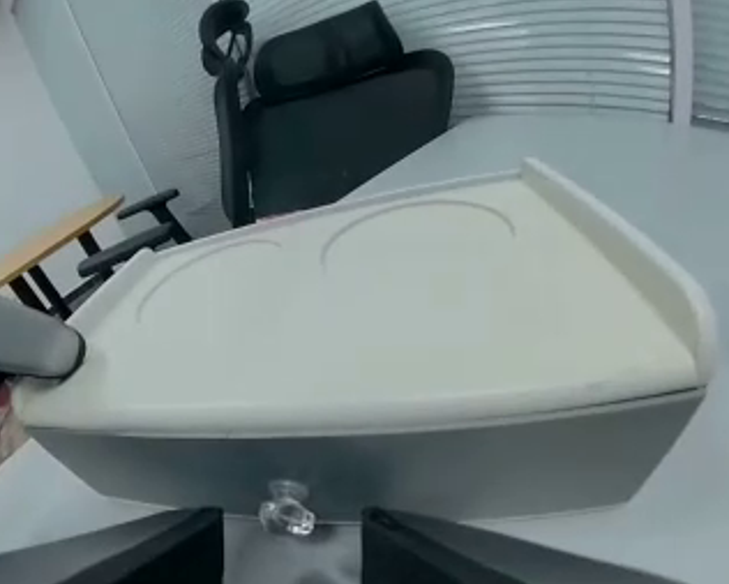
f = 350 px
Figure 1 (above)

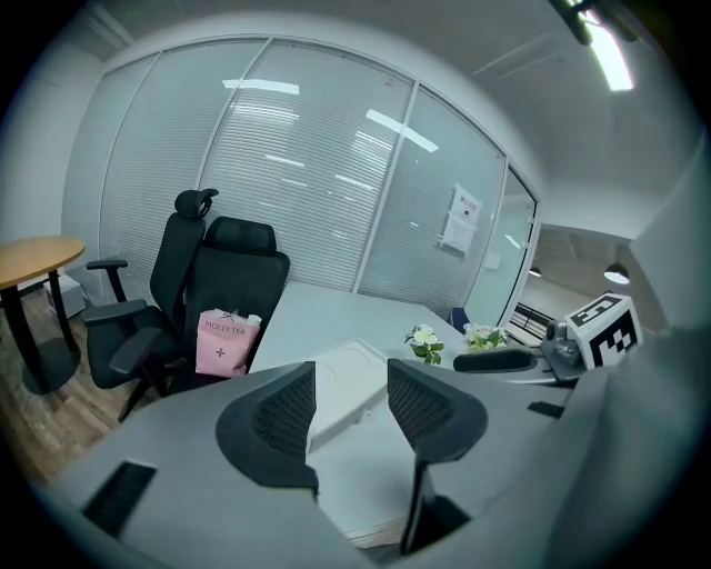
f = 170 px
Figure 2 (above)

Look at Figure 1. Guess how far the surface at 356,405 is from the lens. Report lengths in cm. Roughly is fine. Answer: 8cm.
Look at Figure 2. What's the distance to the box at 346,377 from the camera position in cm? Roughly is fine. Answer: 30cm.
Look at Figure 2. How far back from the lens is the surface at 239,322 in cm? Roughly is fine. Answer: 58cm.
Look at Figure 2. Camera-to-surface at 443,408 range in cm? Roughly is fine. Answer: 5cm.
